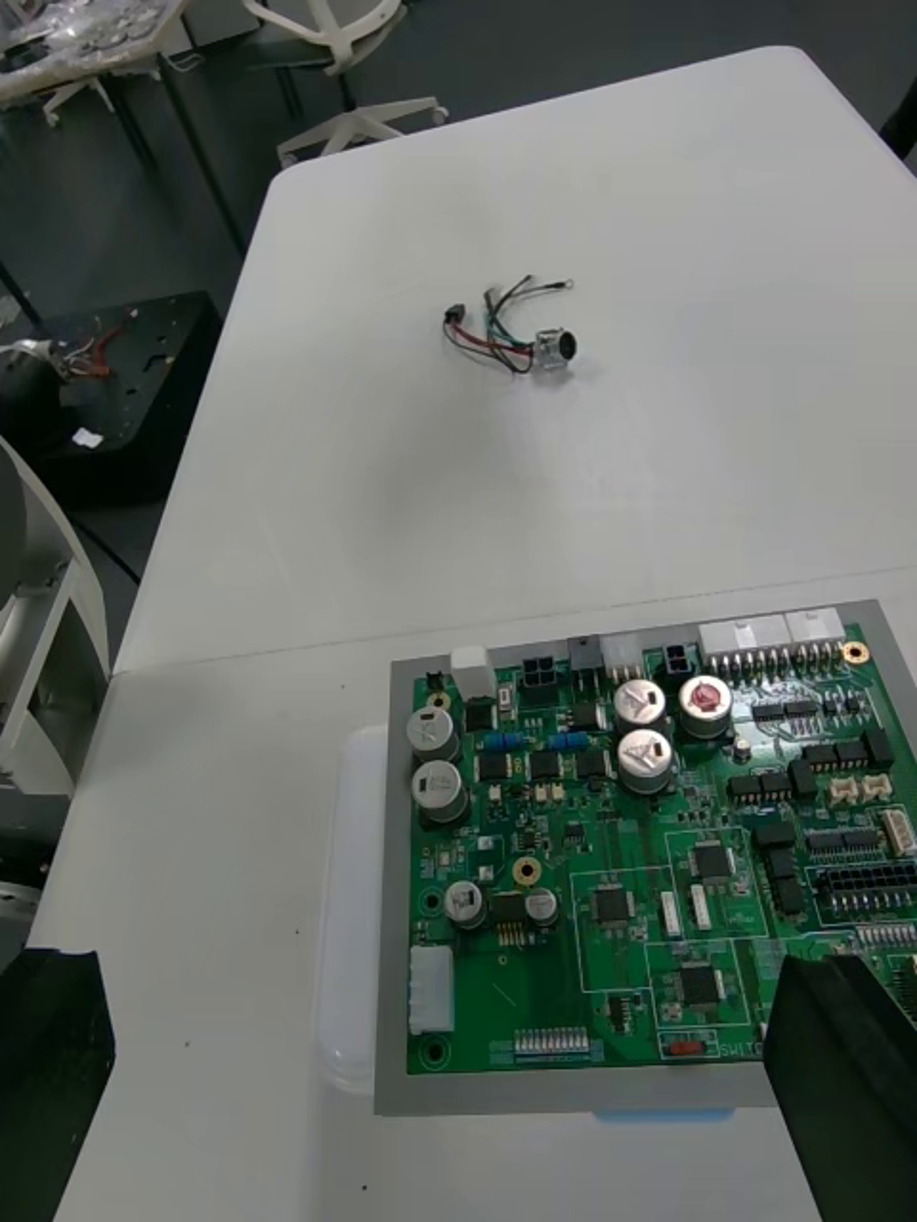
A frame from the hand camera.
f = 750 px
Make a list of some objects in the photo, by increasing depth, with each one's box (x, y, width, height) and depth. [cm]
green circuit board: [407, 624, 510, 451], 24.0 cm
white plastic tray: [315, 726, 73, 370], 27.0 cm
small motor with wires: [443, 275, 134, 99], 65.2 cm
black box: [23, 292, 199, 216], 191.8 cm
white office chair: [243, 0, 206, 166], 253.8 cm

